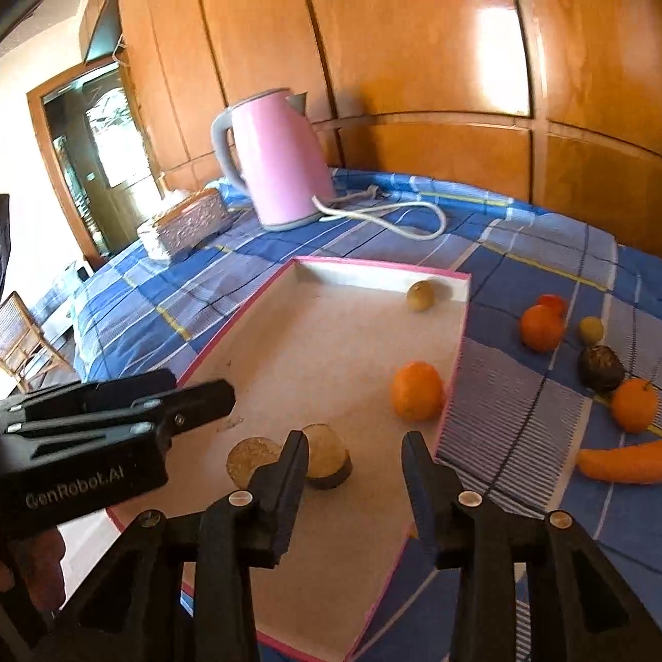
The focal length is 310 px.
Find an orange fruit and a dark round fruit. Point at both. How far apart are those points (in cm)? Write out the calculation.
Orange fruit: pixel (416, 391), depth ≈ 18.1 cm
Dark round fruit: pixel (600, 368), depth ≈ 18.3 cm
Gap in the image plane ≈ 14.9 cm
Depth gap = 18.3 - 18.1 = 0.2 cm
Total distance = √(gap in the image plane² + depth gap²) = √(14.9² + 0.2²) = 14.9 cm
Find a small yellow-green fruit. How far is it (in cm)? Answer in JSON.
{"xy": [591, 329], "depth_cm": 21.5}
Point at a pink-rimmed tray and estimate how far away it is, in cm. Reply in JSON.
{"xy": [316, 346], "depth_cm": 26.4}
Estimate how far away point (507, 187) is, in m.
0.398
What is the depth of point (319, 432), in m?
0.174
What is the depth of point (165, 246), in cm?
48.0
